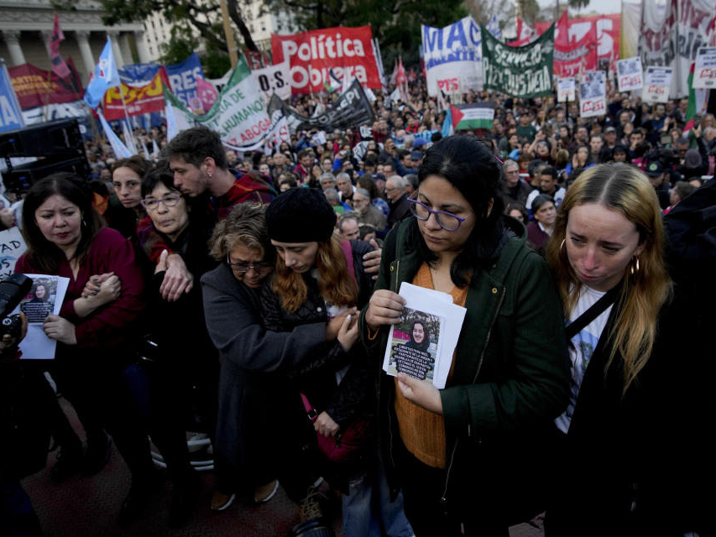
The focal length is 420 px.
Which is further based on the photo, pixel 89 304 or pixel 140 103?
pixel 140 103

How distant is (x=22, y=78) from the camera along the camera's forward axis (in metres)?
15.8

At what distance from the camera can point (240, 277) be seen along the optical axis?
2.02 meters

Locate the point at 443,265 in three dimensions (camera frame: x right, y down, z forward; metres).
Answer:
(0.32, -0.01, 1.54)

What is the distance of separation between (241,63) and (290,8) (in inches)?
950

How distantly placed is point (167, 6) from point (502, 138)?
1885 cm

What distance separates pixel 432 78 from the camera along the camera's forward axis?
12.2 meters

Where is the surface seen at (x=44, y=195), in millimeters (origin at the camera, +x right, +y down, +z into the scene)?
(-1752, -406, 2395)

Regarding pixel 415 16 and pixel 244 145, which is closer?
pixel 244 145

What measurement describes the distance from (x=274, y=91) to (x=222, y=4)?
7.57 feet

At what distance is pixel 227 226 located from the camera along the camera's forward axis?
2002 millimetres

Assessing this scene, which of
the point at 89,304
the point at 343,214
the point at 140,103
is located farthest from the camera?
the point at 140,103

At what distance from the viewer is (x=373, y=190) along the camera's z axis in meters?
6.25

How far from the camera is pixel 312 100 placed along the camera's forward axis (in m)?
21.9

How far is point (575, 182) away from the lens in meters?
1.43

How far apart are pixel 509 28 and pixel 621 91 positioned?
224 feet

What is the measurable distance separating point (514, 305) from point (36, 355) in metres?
2.54

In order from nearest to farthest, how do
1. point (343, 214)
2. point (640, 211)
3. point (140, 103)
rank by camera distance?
1. point (640, 211)
2. point (343, 214)
3. point (140, 103)

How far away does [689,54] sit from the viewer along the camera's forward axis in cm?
873

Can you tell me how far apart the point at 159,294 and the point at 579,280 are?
2247mm

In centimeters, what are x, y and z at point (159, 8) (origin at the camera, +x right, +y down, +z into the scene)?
(-953, -1249, 2038)

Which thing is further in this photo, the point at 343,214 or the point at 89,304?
the point at 343,214

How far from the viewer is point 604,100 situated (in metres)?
9.64
